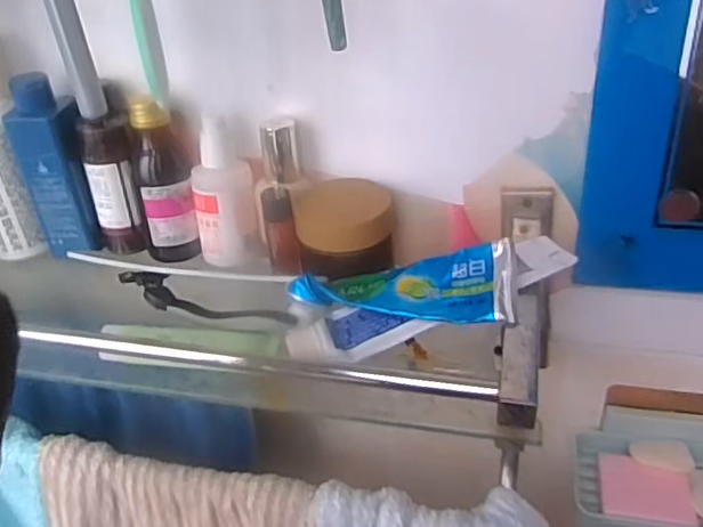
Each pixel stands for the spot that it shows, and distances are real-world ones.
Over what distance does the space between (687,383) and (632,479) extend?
0.289ft

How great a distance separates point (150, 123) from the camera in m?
0.490

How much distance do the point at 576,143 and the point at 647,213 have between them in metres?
0.069

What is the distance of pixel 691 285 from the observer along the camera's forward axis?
1.591 feet

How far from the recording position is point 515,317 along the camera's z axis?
0.394 m

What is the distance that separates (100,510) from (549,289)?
1.278 ft

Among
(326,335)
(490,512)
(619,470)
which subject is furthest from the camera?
(619,470)

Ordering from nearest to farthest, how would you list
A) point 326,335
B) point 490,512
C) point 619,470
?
point 326,335
point 490,512
point 619,470

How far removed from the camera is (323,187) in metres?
0.497

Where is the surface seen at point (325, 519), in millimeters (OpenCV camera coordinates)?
(-18, 178, 471)

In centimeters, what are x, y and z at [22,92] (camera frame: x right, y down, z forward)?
(-23.6, -12.2, 48.6)

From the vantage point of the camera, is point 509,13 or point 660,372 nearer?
point 509,13

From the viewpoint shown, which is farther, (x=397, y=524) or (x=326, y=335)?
(x=397, y=524)

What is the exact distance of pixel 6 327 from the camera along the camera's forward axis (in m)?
0.195

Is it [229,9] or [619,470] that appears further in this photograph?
[619,470]

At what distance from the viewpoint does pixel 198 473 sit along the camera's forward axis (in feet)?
1.659

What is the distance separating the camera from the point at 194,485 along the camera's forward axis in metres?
0.503

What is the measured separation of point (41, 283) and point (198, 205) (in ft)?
0.562

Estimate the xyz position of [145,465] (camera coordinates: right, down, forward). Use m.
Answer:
(-0.156, 0.154, 0.515)

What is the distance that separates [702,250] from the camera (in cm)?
46.6

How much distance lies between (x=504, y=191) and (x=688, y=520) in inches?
10.55

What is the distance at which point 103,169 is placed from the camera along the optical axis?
515mm

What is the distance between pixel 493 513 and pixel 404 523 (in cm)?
6.1
